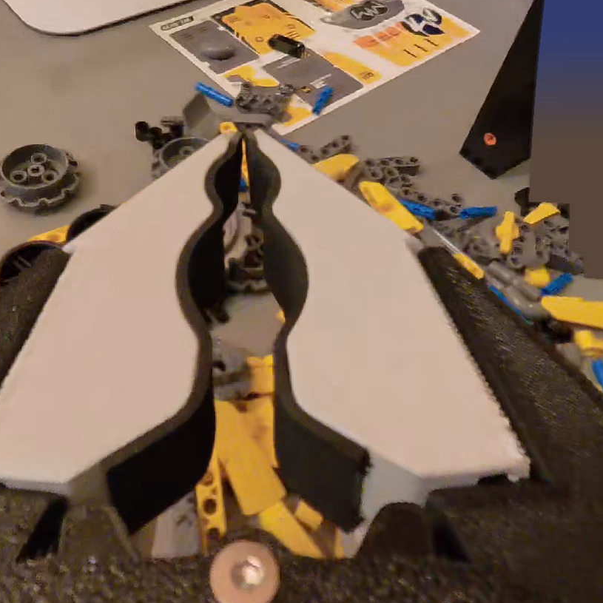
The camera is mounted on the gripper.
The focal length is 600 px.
Comparing how far the grey wheel hub seen at (35, 177) and pixel (194, 587) are from the camera, the nearer is pixel (194, 587).
Of pixel (422, 542) and pixel (504, 174), the one sitting further away is pixel (504, 174).
Looking through the camera, pixel (246, 595) is about 5.7 centimeters away.
The actual distance between pixel (504, 174) and the grey wheel hub seen at (35, 177) is close to 24.2 centimeters.
